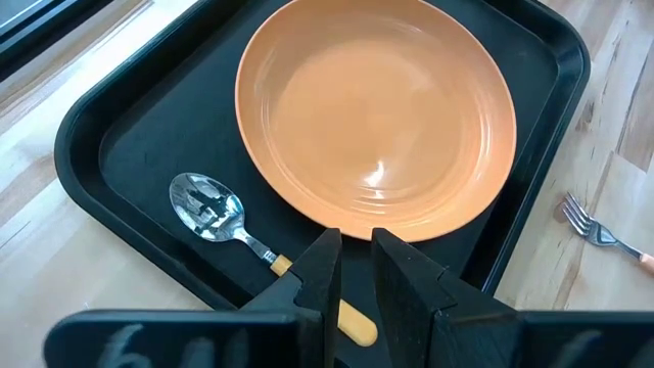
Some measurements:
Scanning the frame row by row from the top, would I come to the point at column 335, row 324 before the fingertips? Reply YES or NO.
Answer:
NO.
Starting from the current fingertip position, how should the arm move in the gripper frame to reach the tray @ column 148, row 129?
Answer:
Left: 16.4 centimeters, up: 0.6 centimeters, forward: 18.3 centimeters.
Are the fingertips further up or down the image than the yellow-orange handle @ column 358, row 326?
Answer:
Up.
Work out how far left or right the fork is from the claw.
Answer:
Right: 24.8 centimeters.
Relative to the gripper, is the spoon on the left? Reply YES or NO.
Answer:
YES.
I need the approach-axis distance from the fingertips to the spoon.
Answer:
Roughly 13.4 centimeters.
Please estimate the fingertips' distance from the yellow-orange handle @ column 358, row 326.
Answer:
Roughly 16.6 centimeters.
